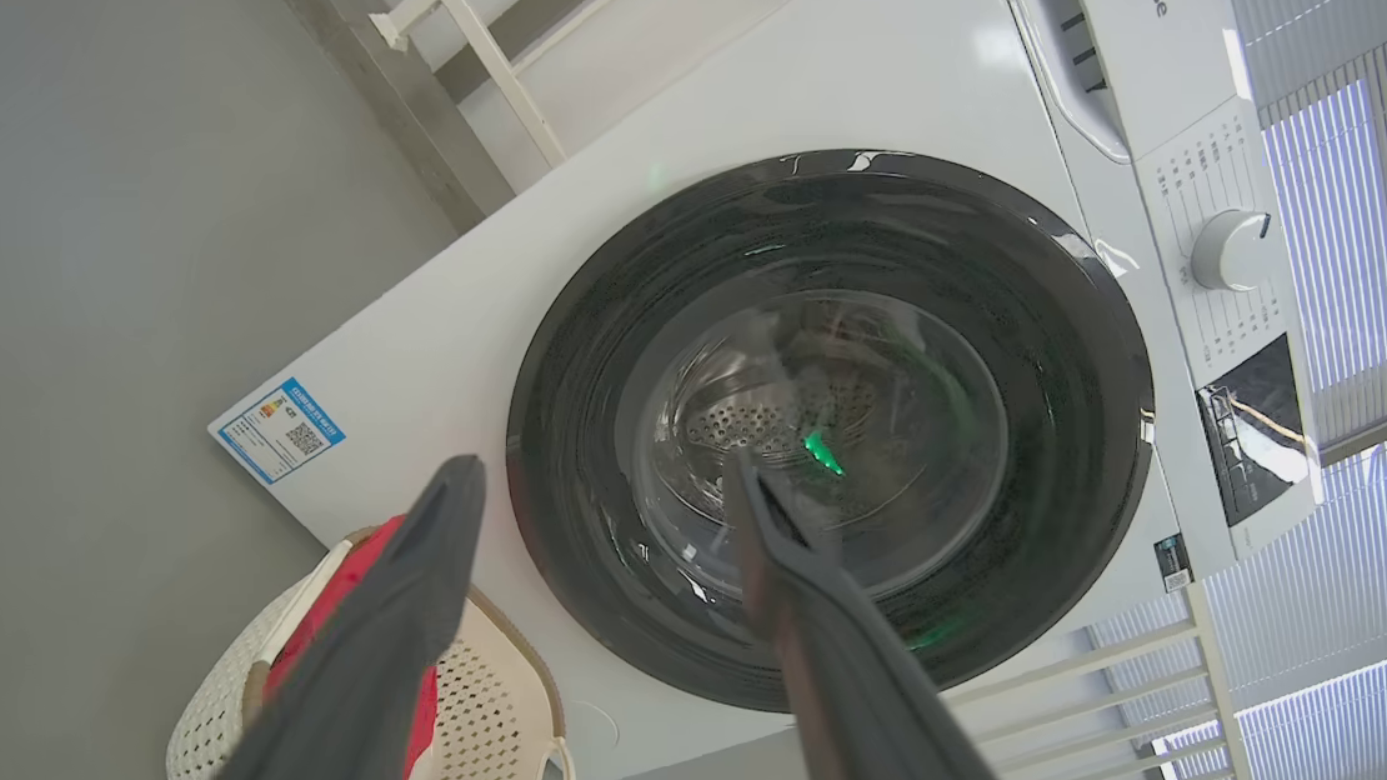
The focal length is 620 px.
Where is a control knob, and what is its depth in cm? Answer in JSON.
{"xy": [1227, 248], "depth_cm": 37.9}
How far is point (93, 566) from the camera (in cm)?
42.6
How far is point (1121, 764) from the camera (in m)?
1.24
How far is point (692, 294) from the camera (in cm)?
41.3
